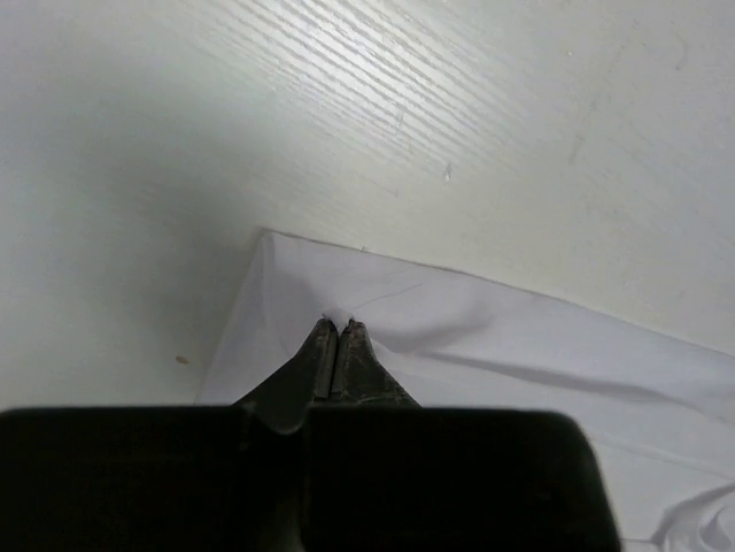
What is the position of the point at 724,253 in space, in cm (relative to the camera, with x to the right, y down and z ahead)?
(20.8, -1.5, 25.4)

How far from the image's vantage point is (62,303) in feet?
0.635

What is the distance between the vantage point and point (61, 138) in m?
0.171

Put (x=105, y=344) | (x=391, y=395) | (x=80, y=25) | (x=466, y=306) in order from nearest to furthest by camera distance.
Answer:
(x=391, y=395) < (x=80, y=25) < (x=105, y=344) < (x=466, y=306)

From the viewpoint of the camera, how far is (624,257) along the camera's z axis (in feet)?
0.793

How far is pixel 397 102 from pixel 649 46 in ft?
0.393

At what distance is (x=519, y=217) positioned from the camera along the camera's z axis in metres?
0.221

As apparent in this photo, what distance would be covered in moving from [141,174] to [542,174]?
179 millimetres

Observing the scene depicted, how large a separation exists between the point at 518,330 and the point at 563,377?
0.160 ft

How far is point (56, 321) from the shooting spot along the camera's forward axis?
196mm

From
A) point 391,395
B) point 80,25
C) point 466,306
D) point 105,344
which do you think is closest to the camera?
point 391,395

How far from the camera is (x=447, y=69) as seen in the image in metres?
0.189

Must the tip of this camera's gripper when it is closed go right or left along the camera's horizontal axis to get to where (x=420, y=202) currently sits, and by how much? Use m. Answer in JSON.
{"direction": "right", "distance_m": 0.034}

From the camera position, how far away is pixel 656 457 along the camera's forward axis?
30.8 cm

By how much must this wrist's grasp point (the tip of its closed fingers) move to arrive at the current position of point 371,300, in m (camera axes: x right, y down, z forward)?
(0.012, -0.007, 0.072)

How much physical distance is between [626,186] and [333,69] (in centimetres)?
15.7

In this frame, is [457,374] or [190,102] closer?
[190,102]

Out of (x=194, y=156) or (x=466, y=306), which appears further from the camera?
(x=466, y=306)

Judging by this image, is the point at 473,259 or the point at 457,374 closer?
the point at 473,259

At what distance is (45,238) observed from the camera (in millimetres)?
183

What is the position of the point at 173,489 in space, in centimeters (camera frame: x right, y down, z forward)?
(-1.3, 1.5, 3.1)

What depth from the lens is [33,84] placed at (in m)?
0.164

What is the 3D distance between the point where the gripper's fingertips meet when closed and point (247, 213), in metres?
0.077

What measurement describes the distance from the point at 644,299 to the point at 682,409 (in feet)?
0.327

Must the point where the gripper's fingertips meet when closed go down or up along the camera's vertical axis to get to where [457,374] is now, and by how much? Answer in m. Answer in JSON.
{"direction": "down", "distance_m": 0.035}

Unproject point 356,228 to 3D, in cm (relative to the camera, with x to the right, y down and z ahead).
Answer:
(-0.1, -2.4, 20.7)

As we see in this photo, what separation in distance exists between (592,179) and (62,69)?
0.233 m
